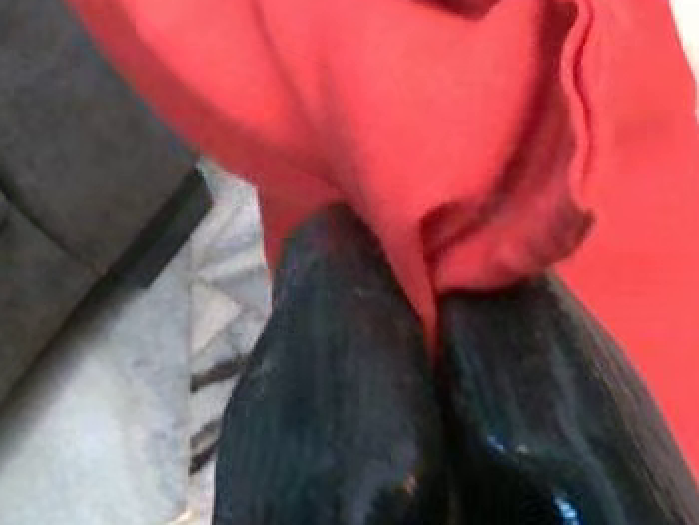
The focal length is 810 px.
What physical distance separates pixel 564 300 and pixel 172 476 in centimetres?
75.4

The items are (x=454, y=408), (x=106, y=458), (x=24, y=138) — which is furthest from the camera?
(x=106, y=458)

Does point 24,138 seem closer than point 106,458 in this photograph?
Yes

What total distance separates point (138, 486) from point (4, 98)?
380 millimetres

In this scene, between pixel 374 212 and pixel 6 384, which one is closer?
pixel 374 212

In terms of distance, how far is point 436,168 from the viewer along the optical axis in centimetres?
6.4

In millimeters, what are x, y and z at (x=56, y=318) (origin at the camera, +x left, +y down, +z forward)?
(283, 54, 773)

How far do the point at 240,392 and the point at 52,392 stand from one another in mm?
858

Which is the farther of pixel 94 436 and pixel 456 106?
pixel 94 436

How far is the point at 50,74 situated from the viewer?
63.9 cm

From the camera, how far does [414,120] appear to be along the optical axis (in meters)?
0.067

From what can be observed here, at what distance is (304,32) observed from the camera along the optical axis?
8.2 cm

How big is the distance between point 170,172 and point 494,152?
75.8 cm

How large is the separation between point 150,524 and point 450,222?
0.754 m

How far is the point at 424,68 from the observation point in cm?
6.8

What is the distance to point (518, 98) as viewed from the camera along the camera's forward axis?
0.065 meters

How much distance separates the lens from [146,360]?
83.5cm

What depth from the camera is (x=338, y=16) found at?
0.256ft

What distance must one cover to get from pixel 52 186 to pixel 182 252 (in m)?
0.217

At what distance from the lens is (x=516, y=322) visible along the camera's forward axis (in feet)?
0.200

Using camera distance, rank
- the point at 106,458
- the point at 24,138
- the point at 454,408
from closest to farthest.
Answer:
the point at 454,408 → the point at 24,138 → the point at 106,458

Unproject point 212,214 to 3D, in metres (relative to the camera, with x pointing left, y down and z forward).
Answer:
(0.153, -0.053, 0.898)

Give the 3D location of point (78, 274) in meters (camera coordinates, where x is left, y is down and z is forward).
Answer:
(0.261, 0.012, 0.772)
